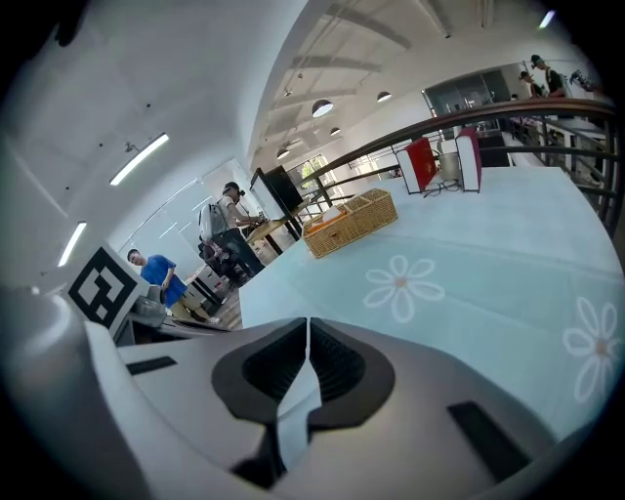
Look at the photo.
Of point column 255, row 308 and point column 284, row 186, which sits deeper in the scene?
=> point column 284, row 186
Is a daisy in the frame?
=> yes
